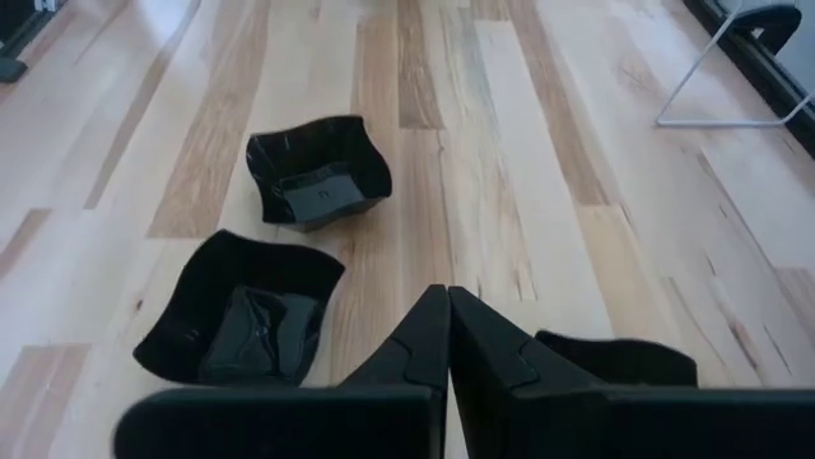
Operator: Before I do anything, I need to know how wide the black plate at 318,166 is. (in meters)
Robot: around 0.093m
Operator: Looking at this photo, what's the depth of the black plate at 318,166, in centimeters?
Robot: around 32.4cm
